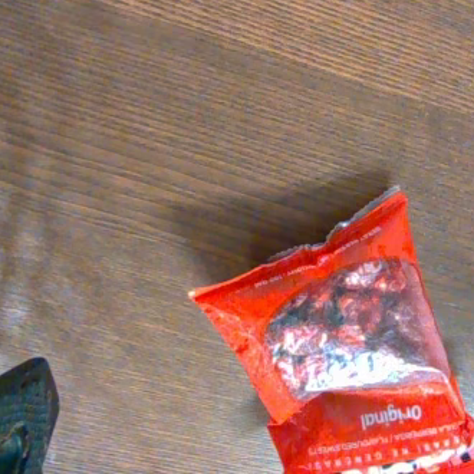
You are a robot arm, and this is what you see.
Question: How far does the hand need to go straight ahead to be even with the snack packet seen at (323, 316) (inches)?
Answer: 4.0

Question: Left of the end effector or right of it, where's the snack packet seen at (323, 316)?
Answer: right

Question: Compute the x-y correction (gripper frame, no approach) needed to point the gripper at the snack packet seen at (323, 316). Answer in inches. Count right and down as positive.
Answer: [0.7, 2.5]

